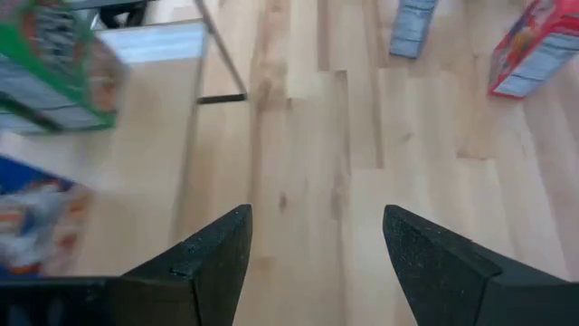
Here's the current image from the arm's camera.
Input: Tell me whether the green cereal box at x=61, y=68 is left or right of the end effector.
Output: left
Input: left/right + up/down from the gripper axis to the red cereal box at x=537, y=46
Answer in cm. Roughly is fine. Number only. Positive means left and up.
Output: (-24, 7)
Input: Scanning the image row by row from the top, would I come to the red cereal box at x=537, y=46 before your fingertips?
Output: yes
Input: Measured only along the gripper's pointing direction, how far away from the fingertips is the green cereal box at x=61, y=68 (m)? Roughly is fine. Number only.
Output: 0.13
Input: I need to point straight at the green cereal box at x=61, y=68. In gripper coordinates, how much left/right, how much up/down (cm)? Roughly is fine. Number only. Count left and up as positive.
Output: (18, 5)
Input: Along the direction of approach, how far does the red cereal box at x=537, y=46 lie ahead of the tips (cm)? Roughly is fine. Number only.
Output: 23
